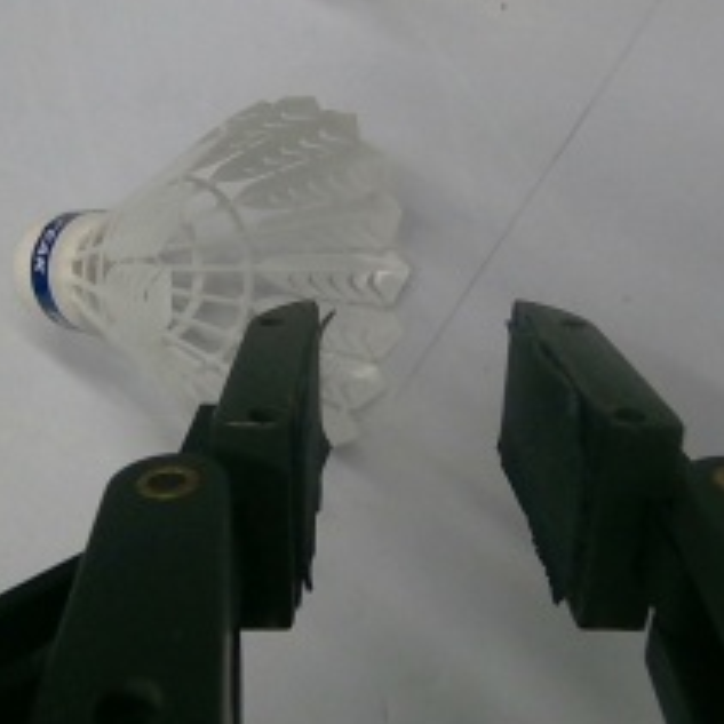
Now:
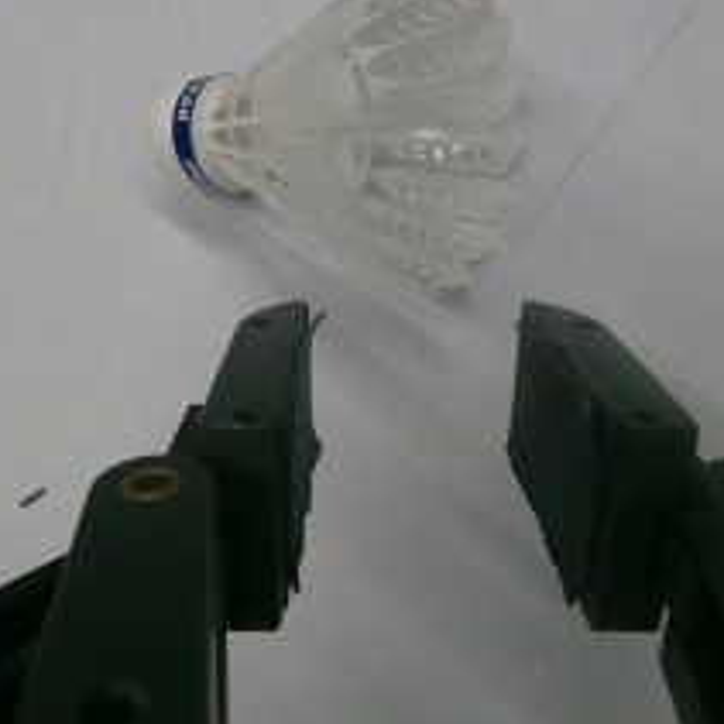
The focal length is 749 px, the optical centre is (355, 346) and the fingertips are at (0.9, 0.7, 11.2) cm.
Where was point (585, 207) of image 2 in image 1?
[476, 339]
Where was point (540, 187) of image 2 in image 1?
[431, 316]
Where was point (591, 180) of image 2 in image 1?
[484, 308]
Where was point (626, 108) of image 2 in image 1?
[520, 225]
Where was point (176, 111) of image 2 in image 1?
[33, 259]
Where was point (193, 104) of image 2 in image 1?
[50, 253]
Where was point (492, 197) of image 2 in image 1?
[381, 329]
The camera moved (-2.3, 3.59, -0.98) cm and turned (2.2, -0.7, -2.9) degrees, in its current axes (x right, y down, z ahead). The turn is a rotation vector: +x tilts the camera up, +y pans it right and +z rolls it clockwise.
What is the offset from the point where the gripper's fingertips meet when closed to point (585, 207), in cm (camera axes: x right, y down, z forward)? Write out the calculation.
Match in image 1: (476, 339)
Lens distortion: small
With the camera's turn undone = (476, 339) rotated by (-2.2, 0.7, 2.9) degrees = (485, 374)
Shift in y = 374 - 207 = 167 px
Pixels from centre = 374 - 346 = 28 px
Depth = (focal length * move down - pixels from centre * move ahead) / shift = (749 * 3.59 - 28 * (-0.98)) / 167 = (2688.91 - (-27.44)) / 167 = 2716.35 / 167 = 16.3 cm
Right of the camera = (x - centre x) * depth / focal length = (585 - 355) * 16.3 / 749 = 5.0 cm
Down from the camera = (y - centre y) * depth / focal length = (207 - 346) * 16.3 / 749 = -3.0 cm
Offset = (right, down, depth) - fingertips = (5.0, -3.0, 16.3) - (0.9, 0.7, 11.2) = (4.1, -3.7, 5.1) cm
Between the fingers? no
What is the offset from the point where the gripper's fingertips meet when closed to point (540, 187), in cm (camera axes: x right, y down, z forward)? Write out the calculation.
Match in image 1: (431, 316)
Lens distortion: small
With the camera's turn undone = (431, 316) rotated by (-2.2, 0.7, 2.9) degrees = (441, 349)
Shift in y = 349 - 187 = 162 px
Pixels from centre = 349 - 346 = 3 px
Depth = (focal length * move down - pixels from centre * move ahead) / shift = (749 * 3.59 - 3 * (-0.98)) / 162 = (2688.91 - (-2.94)) / 162 = 2691.85 / 162 = 16.6 cm
Right of the camera = (x - centre x) * depth / focal length = (540 - 355) * 16.6 / 749 = 4.1 cm
Down from the camera = (y - centre y) * depth / focal length = (187 - 346) * 16.6 / 749 = -3.5 cm
Offset = (right, down, depth) - fingertips = (4.1, -3.5, 16.6) - (0.9, 0.7, 11.2) = (3.2, -4.2, 5.4) cm
Between the fingers? no
